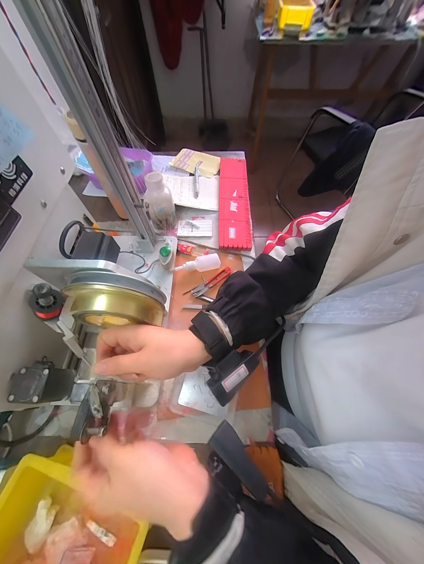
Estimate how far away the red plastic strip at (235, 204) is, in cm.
53.9
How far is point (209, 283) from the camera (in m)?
0.43
